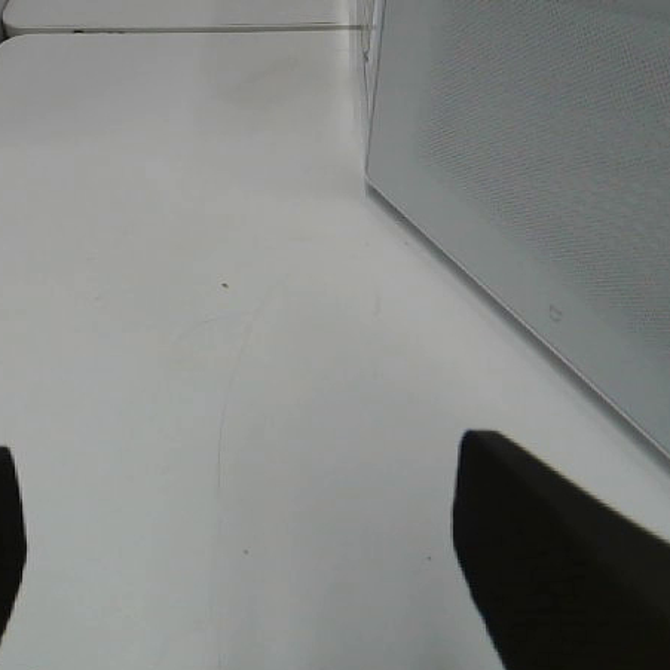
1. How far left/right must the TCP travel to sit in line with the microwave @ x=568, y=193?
Right: 0.171 m
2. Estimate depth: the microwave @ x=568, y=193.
0.373 m
